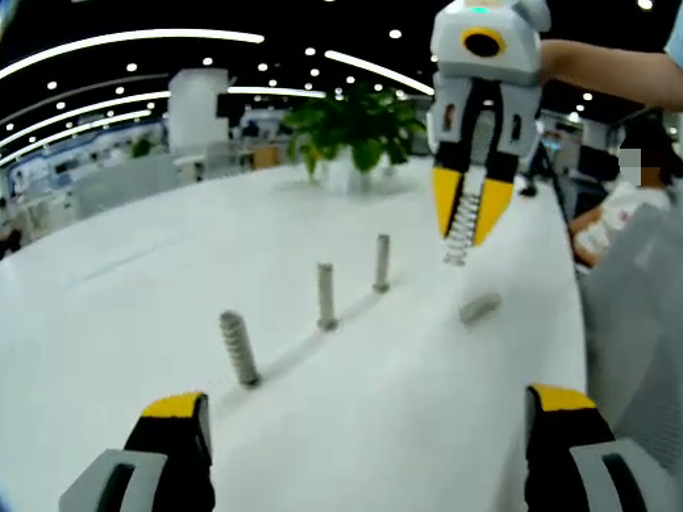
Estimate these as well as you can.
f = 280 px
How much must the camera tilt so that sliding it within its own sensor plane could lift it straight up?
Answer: 25°
